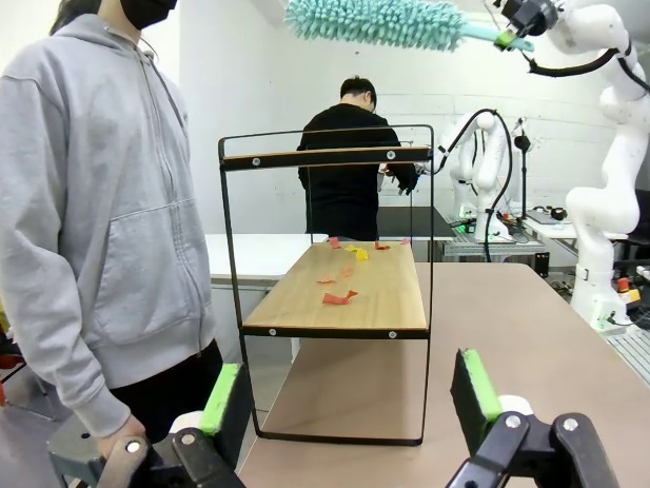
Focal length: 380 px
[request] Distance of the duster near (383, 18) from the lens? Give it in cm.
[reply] Depth: 51.0 cm.
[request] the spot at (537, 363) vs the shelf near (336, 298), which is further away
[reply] My answer is the spot at (537, 363).
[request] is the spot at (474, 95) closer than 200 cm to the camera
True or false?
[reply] false
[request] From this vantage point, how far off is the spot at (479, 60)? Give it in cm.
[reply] Around 321.6 cm.
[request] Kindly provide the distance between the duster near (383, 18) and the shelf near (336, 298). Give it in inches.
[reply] I get 16.6 in.
